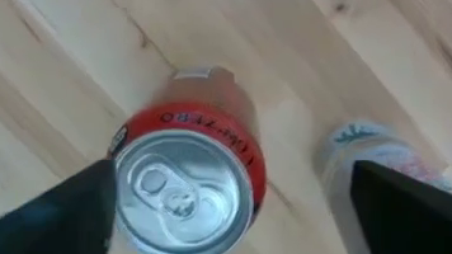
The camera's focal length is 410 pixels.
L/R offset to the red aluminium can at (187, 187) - Left by 0.017 m
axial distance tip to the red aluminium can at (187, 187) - 0.032 m
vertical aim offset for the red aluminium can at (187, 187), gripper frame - Down by 0.021 m
